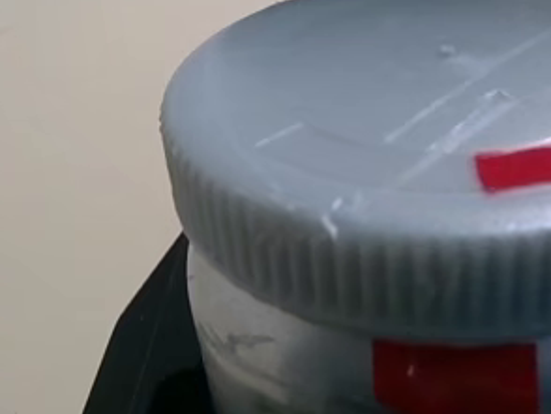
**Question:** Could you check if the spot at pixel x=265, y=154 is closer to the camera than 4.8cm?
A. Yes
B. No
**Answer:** B.

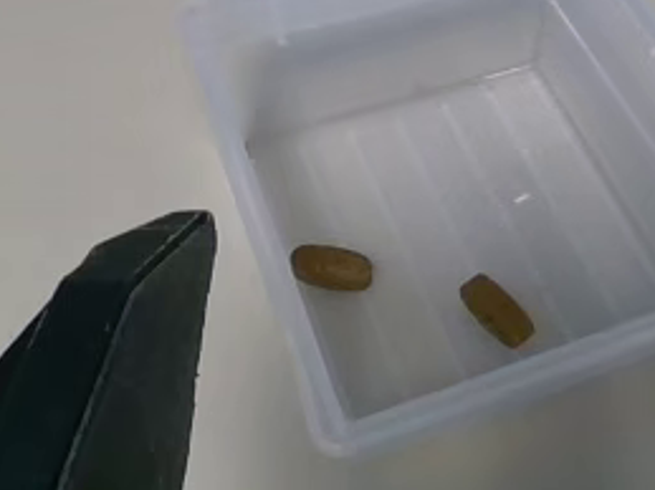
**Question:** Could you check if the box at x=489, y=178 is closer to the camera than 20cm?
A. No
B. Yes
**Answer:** A.

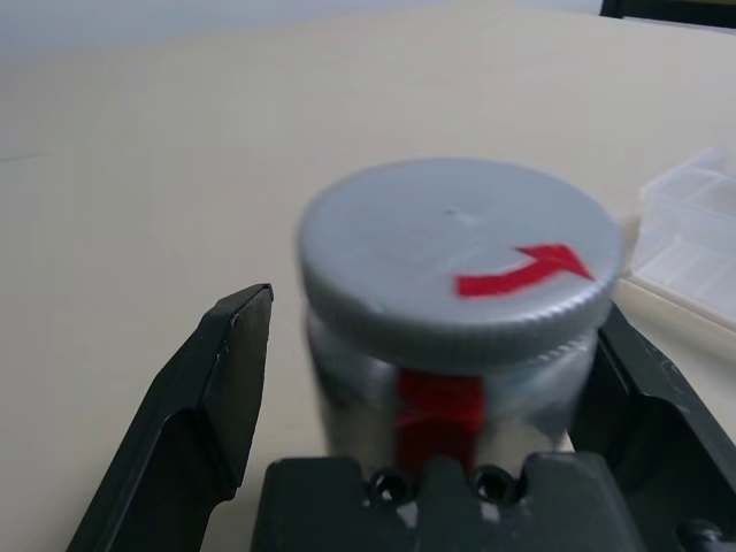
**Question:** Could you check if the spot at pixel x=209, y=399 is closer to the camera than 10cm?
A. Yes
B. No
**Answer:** A.

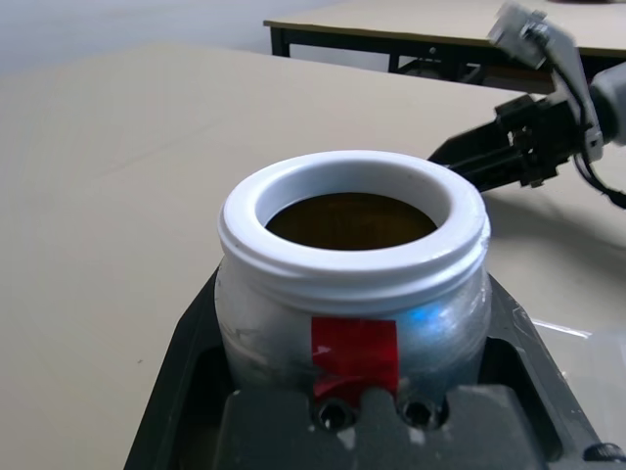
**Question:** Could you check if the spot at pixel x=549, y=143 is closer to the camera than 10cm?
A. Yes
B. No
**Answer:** B.

